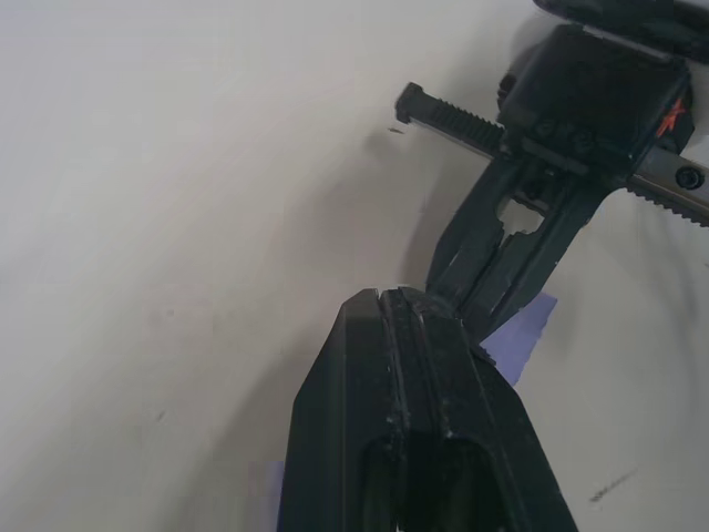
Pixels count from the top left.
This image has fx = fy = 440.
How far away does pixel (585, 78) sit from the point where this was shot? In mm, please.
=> 117 mm
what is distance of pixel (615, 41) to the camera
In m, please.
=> 0.117 m
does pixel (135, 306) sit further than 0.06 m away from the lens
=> yes
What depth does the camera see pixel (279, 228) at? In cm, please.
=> 16.4 cm
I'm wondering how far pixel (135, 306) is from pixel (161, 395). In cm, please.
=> 3.0 cm
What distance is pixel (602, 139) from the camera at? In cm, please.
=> 11.4 cm
